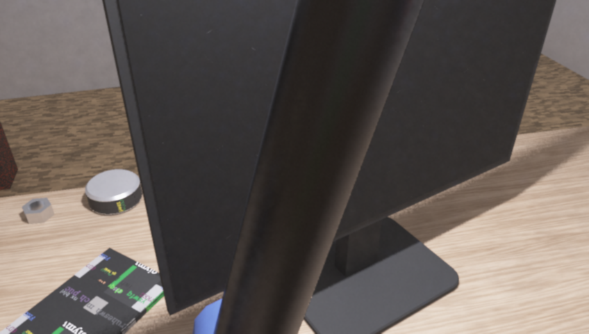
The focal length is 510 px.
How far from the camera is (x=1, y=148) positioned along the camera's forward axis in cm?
211.2

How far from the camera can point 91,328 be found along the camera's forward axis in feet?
2.016

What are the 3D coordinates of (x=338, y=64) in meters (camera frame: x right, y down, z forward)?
(0.022, -0.052, 0.258)

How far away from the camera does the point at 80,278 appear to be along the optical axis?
0.681 metres

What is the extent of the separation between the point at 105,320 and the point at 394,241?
0.407 metres

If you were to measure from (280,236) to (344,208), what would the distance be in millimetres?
44

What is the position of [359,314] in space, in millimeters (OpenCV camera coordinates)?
(81, 184, 632)

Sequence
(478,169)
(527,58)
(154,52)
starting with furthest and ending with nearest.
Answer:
(478,169) > (527,58) > (154,52)

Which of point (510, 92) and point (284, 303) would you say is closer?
point (284, 303)

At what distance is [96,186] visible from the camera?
31.82 inches

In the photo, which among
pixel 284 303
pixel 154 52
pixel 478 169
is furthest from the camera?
pixel 478 169

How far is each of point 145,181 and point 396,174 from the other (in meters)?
0.314

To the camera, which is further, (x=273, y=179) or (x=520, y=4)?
(x=520, y=4)

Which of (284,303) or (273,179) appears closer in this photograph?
(273,179)

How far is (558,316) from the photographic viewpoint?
0.643 meters

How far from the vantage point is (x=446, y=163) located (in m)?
0.666

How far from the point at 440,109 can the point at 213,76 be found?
305mm

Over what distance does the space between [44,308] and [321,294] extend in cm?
35.2

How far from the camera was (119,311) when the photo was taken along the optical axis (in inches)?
25.02

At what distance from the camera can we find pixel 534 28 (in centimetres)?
62.7

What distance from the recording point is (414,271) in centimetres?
69.3

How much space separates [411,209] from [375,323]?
252mm

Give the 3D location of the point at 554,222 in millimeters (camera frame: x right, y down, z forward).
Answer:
(408, 87, 793)
